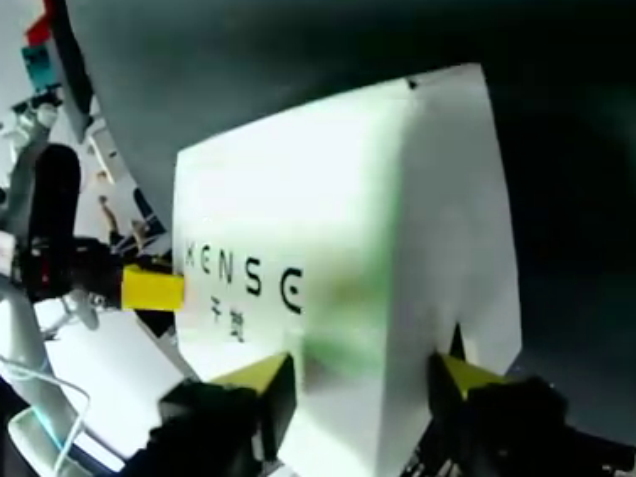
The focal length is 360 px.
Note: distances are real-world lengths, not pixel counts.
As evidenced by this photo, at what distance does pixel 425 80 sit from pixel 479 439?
0.302 feet

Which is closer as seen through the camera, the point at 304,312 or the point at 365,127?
the point at 365,127

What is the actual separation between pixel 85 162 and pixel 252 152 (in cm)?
306.2

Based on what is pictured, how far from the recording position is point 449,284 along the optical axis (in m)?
0.106

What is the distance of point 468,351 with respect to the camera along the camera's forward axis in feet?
0.389

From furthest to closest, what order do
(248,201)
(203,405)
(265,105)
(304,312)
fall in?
(265,105) → (248,201) → (304,312) → (203,405)

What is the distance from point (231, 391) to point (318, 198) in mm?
63

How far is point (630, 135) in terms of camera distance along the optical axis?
0.071 m

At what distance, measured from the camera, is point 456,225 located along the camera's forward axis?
0.341ft

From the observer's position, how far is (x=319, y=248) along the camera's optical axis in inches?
4.38

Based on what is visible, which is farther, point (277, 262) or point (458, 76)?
point (277, 262)

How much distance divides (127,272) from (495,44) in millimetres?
216

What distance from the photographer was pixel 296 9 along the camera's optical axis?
0.136 metres

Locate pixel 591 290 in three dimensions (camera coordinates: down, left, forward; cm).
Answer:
(2.3, -10.9, 11.0)

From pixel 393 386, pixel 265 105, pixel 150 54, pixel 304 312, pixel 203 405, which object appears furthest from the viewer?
pixel 150 54

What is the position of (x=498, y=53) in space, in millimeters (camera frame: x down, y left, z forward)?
(-58, -56, 89)

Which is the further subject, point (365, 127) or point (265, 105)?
point (265, 105)

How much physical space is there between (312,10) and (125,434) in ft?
11.899

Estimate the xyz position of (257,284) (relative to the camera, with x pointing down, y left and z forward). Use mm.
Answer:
(19, 25, 143)

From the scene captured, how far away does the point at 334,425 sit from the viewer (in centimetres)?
11.1

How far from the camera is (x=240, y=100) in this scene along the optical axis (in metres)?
0.212

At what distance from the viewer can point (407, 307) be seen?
0.317 ft

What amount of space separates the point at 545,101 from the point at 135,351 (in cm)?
343.6
